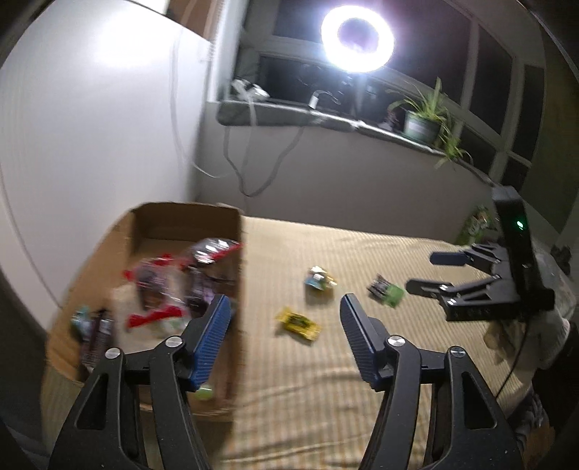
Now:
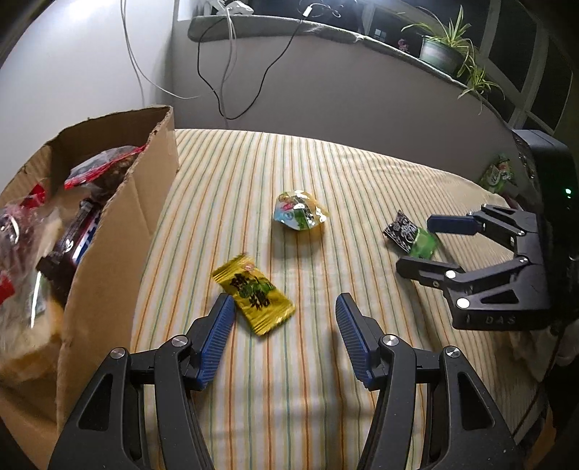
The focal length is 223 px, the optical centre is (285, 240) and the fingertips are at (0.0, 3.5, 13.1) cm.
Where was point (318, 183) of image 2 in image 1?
[328, 261]
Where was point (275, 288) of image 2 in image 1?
[311, 319]
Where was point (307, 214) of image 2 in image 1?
[324, 281]
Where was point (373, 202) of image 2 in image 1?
[362, 270]
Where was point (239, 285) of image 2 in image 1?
[292, 320]
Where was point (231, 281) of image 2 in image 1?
[288, 319]
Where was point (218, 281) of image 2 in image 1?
[281, 319]
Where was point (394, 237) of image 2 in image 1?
[374, 291]
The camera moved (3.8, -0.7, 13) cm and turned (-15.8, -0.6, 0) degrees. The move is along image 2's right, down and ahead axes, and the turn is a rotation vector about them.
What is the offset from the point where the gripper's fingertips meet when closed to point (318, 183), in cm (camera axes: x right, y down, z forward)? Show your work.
Same point in image 1: (328, 261)
Lens distortion: too large to triangulate
Depth by eye ≈ 20.7 cm
Right of the camera ≈ 3.2 cm
Down from the camera ≈ -5.4 cm
From the fingertips = (right, down, depth) − fingertips = (3.2, -5.4, 20.7) − (0.0, 3.5, 13.1) = (3.2, -8.9, 7.6) cm
Between the fingers? no
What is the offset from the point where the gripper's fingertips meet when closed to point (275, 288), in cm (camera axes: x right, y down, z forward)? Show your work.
Same point in image 1: (311, 319)
Lens distortion: small
Corrected for the turn = (311, 319) rotated by (15.8, 0.6, 0) degrees = (312, 255)
Shift in x = 312 − 275 = 37 px
Pixels from centre = 312 − 285 = 27 px
Depth = (focal length × move right − pixels from centre × move ahead) ÷ shift = (223 × 3.8 − 27 × 13) ÷ 37 = (847.4 − 351) ÷ 37 = 496.4 ÷ 37 = 13.4 cm
Right of the camera = (x − centre x) × depth ÷ focal length = (275 − 285) × 13.4 ÷ 223 = -0.6 cm
Down from the camera = (y − centre y) × depth ÷ focal length = (288 − 240) × 13.4 ÷ 223 = 2.9 cm
From the fingertips = (right, down, depth) − fingertips = (-0.6, 2.9, 13.4) − (0.0, 3.5, 13.1) = (-0.6, -0.6, 0.3) cm
Between the fingers? yes
